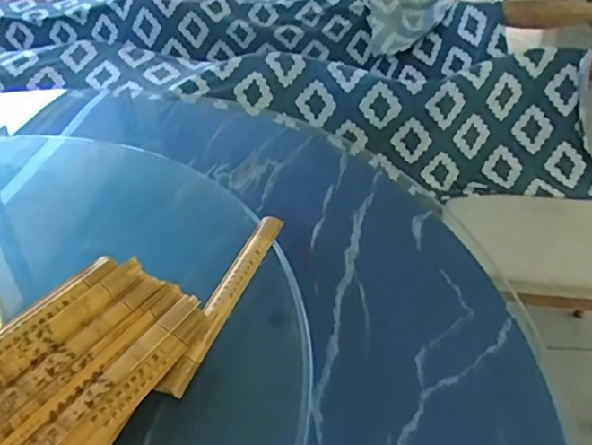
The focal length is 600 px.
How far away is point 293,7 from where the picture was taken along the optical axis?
1720 millimetres

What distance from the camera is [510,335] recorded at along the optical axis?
0.601m

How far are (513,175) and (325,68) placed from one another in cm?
48.2

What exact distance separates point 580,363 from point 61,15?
172.4 cm

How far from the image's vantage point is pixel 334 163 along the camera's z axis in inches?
36.04

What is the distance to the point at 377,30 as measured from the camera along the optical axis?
1698mm

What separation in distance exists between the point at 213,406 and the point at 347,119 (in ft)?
2.904

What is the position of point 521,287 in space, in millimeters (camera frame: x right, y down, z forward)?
(420, 121, 1125)

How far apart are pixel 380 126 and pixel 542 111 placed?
0.376m

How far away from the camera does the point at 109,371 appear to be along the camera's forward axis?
49.5 cm

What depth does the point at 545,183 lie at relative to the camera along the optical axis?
134.1 cm

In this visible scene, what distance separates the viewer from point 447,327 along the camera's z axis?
2.064 ft

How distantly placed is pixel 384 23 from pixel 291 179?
3.157 ft

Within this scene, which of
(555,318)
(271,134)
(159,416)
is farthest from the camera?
(555,318)

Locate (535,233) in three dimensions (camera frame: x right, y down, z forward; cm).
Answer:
(51.5, 2.4, 130.2)

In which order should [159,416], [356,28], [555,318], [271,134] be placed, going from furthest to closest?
[356,28]
[555,318]
[271,134]
[159,416]

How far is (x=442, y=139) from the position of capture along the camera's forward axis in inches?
52.23

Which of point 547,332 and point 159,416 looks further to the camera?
point 547,332

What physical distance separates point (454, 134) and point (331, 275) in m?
0.748

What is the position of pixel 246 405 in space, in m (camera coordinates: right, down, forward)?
(-0.044, 0.164, 0.539)

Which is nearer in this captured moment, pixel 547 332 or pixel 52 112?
pixel 52 112

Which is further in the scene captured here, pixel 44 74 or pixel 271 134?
pixel 44 74

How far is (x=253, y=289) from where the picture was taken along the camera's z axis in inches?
24.63
